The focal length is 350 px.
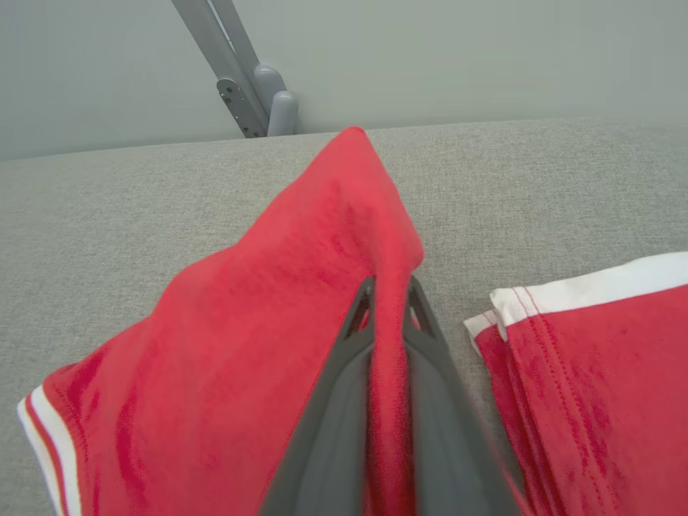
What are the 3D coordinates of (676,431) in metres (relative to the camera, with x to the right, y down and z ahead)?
(0.130, 0.068, 0.123)

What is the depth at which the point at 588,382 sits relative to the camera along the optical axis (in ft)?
0.439

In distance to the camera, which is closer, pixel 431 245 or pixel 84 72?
pixel 431 245

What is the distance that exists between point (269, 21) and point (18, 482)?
1.592 feet

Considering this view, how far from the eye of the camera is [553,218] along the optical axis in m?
0.202

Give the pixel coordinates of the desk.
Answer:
[60, 214]

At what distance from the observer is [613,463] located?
0.121 m

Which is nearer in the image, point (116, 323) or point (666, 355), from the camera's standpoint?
point (666, 355)

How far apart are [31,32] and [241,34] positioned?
0.271 meters

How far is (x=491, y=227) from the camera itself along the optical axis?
211mm

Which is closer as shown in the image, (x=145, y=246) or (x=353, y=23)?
(x=145, y=246)

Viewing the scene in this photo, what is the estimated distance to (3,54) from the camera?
1.599ft

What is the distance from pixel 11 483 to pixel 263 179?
227mm

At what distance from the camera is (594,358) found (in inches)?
5.48

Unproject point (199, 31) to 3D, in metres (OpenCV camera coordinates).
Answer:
(-0.182, -0.285, 0.451)

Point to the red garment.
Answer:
(240,343)

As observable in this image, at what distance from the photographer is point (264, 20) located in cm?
43.7

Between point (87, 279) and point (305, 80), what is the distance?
358 millimetres

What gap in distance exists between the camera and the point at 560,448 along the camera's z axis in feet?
0.405
